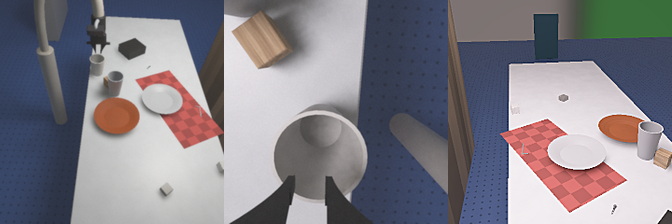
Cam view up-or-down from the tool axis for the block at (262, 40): up
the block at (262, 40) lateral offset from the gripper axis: left by 4.6cm
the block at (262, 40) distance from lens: 21.7cm
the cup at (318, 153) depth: 26.2cm
